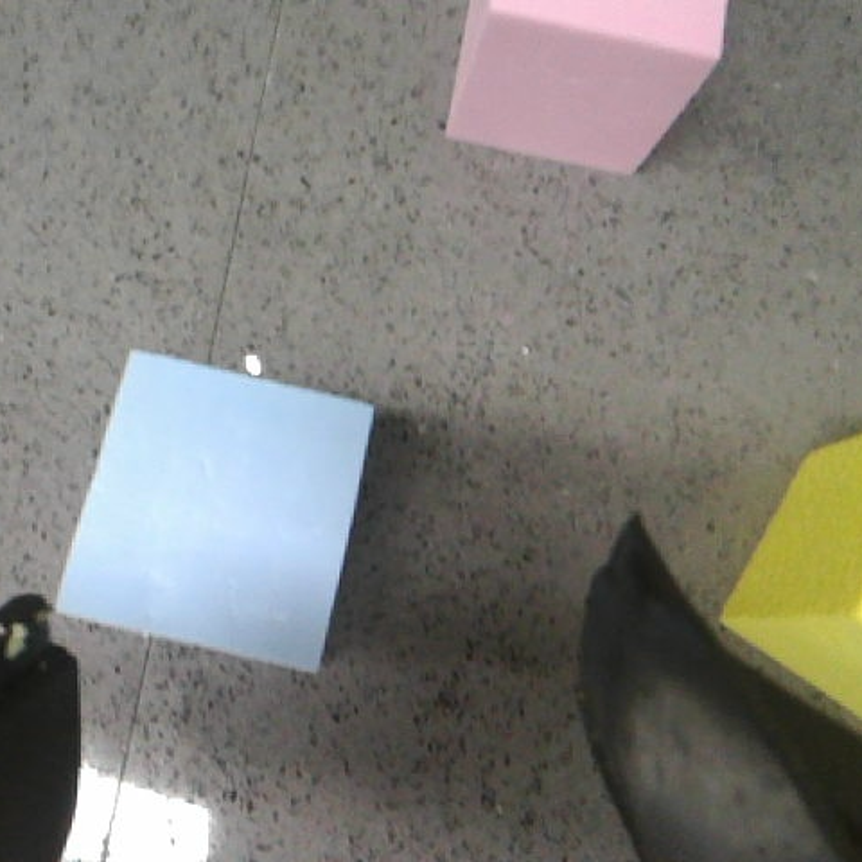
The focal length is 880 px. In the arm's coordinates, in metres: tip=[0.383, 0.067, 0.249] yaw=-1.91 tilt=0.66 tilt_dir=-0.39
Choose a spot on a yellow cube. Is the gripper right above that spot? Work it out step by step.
Yellow cube: at (807, 602)
Going straight down, the gripper lands at: (315, 665)
Gap right in the picture ≈ 0.119 m
Gap up in the picture ≈ 0.013 m
Picture right, in the arm's axes = (cos(yaw), sin(yaw)) = (cos(-1.91), sin(-1.91)) = (-0.333, -0.943)
Picture up, in the arm's axes = (-sin(yaw), cos(yaw)) = (0.943, -0.333)
Move = gap right × picture right + gap up × picture up = 0.119 × (-0.333, -0.943) + 0.013 × (0.943, -0.333) = (-0.027, -0.117) m
Goal = tip + move = (0.383, 0.067) + (-0.027, -0.117) = (0.356, -0.050) m
Length of the move = √((-0.027)² + (-0.117)²) = 0.120 m
Lined up (within 0.02 m)? 0.120 ≥ 0.02, so no
